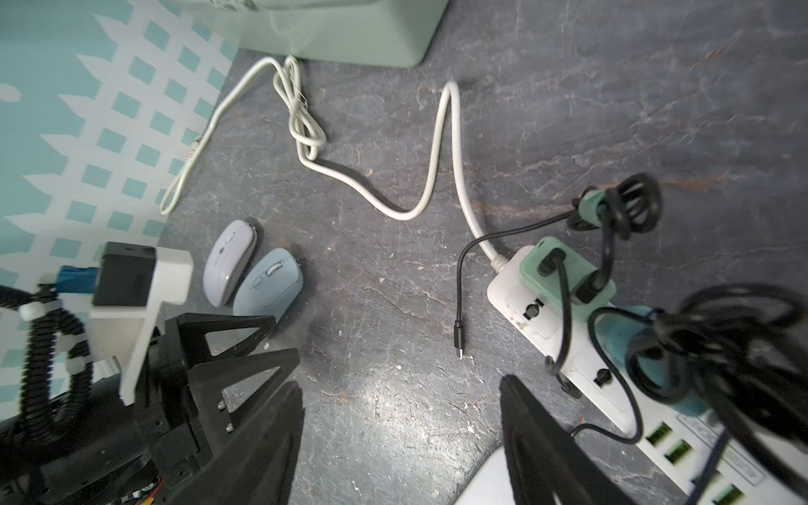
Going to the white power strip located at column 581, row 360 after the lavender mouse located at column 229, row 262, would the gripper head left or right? right
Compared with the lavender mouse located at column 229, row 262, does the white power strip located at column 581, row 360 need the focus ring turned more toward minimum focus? yes
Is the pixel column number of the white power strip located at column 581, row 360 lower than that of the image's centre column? no
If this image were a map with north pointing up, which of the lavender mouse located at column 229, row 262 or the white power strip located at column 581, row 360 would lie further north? the lavender mouse
